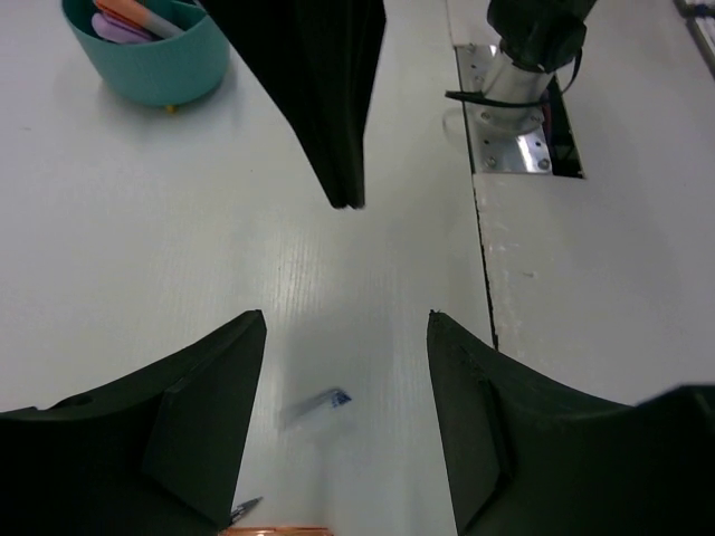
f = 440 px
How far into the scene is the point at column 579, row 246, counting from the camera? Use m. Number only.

0.450

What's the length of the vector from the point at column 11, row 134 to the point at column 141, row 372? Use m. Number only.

0.515

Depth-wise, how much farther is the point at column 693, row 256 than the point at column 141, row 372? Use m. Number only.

0.362

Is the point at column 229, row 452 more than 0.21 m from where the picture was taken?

no

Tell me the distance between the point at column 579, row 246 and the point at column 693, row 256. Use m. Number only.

0.125

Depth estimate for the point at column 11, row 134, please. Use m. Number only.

0.459

